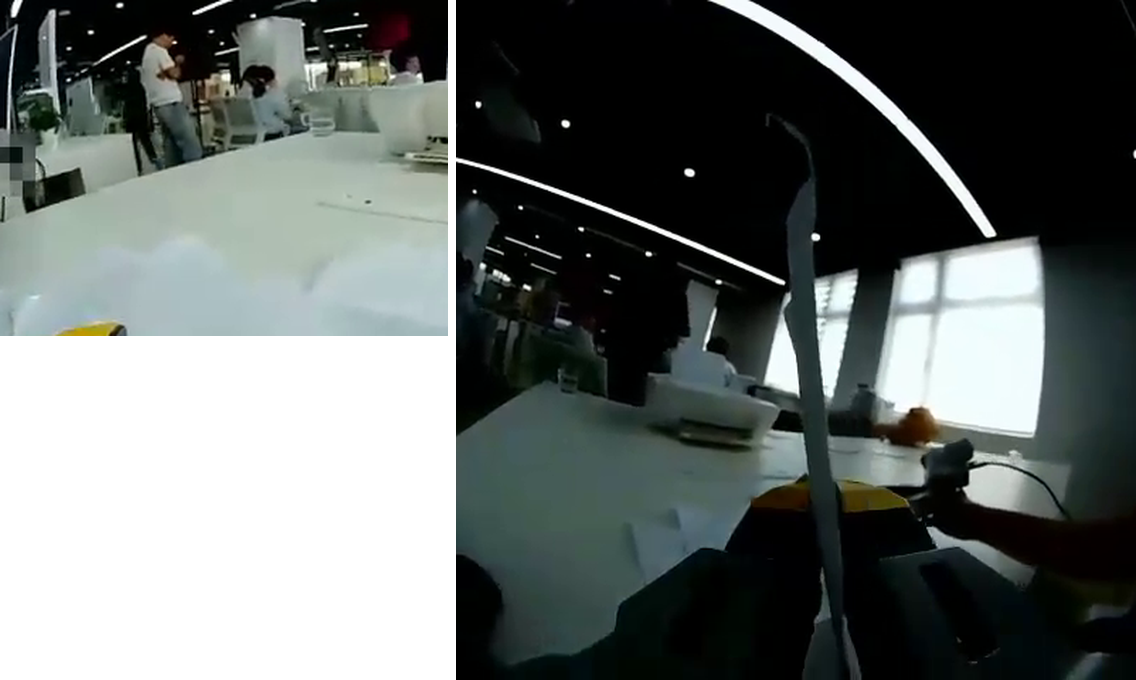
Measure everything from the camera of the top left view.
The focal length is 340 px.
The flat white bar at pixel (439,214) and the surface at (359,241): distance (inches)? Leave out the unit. 4.4
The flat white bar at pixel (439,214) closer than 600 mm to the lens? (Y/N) Y
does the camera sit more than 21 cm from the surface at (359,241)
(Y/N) Y
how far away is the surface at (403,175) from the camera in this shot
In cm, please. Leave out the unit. 48.7
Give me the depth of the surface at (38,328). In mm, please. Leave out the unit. 225
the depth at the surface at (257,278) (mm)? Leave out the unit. 267
